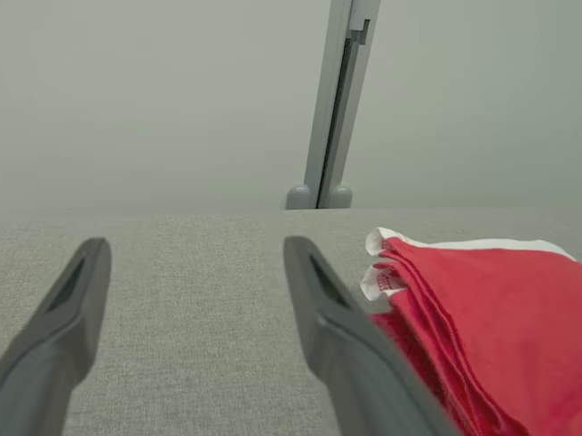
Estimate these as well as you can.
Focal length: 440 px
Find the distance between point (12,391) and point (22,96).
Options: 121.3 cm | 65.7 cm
65.7 cm
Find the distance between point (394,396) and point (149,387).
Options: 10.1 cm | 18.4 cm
18.4 cm
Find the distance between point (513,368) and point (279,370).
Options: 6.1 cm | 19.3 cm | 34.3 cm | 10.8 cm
10.8 cm
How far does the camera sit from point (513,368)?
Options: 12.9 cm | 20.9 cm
20.9 cm
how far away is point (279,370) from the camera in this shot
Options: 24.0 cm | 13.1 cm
24.0 cm
